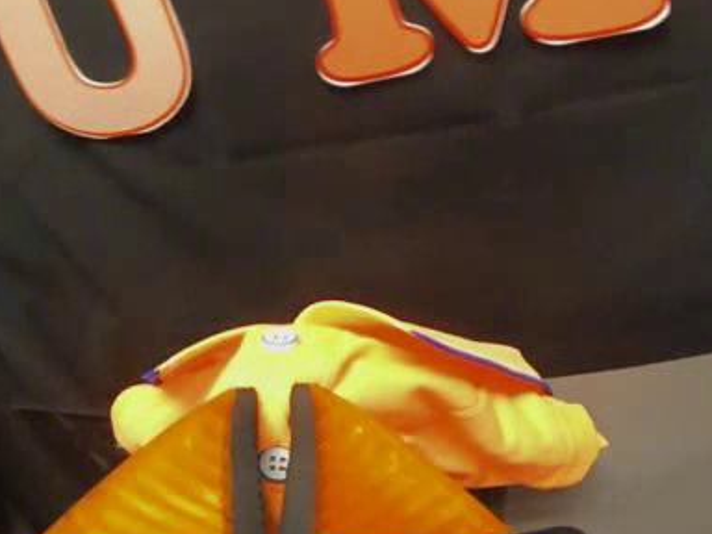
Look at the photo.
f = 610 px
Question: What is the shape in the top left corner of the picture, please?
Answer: It is a large, pale orange letter that looks like a U.

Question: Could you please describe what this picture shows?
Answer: An orange gripper with dark grey tips is at a crumpled yellow garment with buttons, in front of dark fabric printed with large orange letters.

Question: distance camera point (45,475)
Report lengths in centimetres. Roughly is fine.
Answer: approximately 101 centimeters

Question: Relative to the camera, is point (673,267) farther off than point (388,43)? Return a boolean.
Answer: true

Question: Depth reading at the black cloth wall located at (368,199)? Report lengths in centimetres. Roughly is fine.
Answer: approximately 71 centimeters

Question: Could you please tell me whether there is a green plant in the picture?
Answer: No, there isn't.

